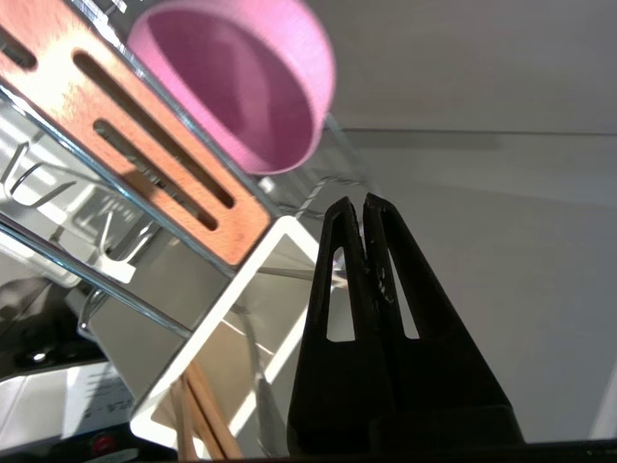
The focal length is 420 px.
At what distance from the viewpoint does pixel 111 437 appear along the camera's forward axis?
22.40 inches

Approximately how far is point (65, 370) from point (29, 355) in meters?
0.051

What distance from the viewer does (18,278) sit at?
677 mm

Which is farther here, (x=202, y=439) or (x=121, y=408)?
(x=121, y=408)

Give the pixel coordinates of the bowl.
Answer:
(231, 84)

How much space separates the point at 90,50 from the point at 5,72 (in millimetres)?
35

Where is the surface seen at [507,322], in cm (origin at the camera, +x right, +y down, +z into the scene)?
(12.7, 5.8, 26.0)

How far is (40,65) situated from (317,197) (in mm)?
228

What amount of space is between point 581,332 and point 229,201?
0.219m

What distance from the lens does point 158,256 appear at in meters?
0.347

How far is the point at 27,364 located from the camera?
510 mm

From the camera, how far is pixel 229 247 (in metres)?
0.253

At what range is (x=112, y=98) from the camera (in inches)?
8.01

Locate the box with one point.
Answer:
[277, 235]

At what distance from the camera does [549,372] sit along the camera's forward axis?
0.755ft

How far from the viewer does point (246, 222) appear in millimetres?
256

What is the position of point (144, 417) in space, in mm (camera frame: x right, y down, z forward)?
(-92, 104, 235)

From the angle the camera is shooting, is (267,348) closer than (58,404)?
Yes
